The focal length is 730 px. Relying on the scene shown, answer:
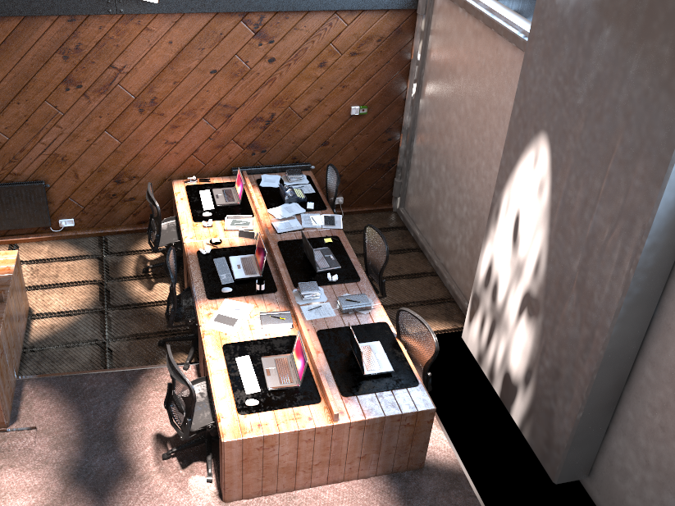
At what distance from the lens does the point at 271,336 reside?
6496mm

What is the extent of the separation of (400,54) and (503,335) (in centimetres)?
377

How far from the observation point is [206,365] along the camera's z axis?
6.29 metres

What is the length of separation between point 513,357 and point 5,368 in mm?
4535

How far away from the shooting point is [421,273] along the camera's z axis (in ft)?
28.8

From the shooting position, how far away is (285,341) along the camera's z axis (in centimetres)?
645

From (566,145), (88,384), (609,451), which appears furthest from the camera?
(88,384)

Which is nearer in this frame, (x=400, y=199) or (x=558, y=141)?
(x=558, y=141)

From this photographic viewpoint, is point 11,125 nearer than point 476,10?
No

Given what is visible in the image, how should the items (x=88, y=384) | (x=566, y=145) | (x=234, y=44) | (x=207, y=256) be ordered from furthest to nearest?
1. (x=234, y=44)
2. (x=207, y=256)
3. (x=88, y=384)
4. (x=566, y=145)

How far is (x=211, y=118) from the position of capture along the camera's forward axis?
8.50 metres

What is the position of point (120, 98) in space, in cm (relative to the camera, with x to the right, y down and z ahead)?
(-244, -174, 806)

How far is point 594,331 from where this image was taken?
5.43 meters

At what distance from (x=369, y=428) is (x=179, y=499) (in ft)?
5.40

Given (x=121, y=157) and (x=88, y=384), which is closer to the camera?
(x=88, y=384)

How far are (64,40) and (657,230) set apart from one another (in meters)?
6.04

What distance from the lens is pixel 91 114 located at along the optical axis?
8.07m

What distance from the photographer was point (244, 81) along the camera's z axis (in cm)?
836

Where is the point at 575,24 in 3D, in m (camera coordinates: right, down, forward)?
(1.71, -1.64, 5.27)

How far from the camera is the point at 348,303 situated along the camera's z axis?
690cm

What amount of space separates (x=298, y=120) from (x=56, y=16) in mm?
2952

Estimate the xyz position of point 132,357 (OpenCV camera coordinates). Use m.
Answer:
(-2.04, 1.04, 7.19)

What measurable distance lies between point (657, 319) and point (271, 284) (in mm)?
3454
